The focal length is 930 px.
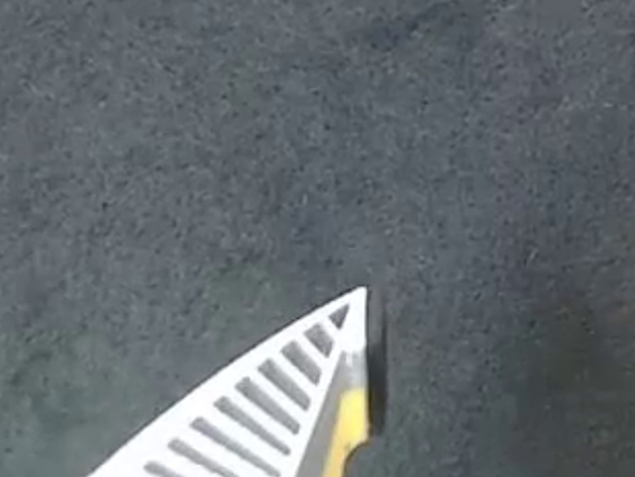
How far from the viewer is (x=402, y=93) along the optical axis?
16.9cm

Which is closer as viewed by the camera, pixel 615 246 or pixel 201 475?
pixel 201 475

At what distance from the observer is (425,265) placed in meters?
0.17

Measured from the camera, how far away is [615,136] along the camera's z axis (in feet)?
0.53

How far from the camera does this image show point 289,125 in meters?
0.17

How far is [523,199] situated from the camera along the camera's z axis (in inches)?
6.49

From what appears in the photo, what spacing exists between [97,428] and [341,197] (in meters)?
0.06

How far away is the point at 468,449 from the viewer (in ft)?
0.55

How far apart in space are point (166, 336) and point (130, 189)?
2.8cm

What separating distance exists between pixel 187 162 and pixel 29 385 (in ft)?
0.16

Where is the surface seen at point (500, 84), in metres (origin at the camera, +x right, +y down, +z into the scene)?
(0.033, -0.028, 0.166)

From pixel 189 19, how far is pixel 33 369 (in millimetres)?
71

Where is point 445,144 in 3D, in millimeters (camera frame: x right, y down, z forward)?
(23, -17, 168)

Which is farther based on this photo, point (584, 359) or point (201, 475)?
point (584, 359)

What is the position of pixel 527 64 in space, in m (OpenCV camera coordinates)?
(0.038, -0.032, 0.165)

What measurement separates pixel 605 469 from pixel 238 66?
0.323 ft

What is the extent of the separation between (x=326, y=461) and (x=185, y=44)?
0.318 ft

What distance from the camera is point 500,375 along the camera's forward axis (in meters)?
0.17

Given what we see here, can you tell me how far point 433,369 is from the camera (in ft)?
0.55

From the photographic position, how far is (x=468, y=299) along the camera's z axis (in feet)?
0.55

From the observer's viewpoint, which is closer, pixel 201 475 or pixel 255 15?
pixel 201 475
